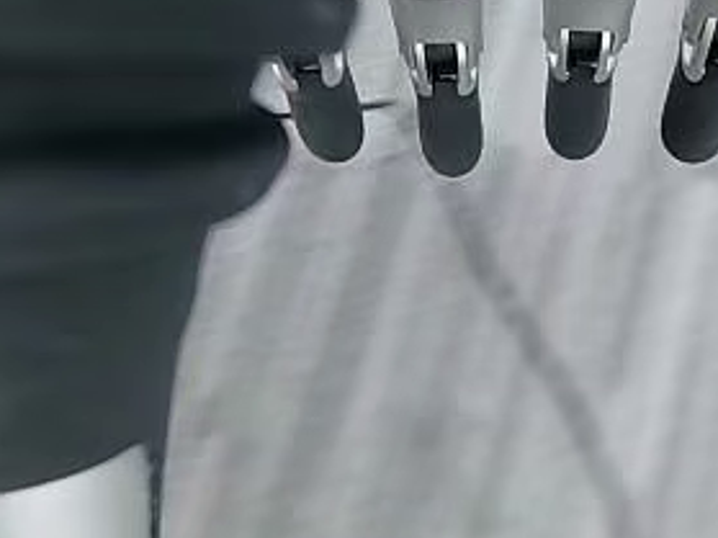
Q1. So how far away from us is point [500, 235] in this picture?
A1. about 0.600 metres

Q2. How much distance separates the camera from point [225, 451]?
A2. about 0.567 metres

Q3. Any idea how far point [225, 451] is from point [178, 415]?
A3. about 0.042 metres

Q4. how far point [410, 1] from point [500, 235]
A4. about 0.451 metres

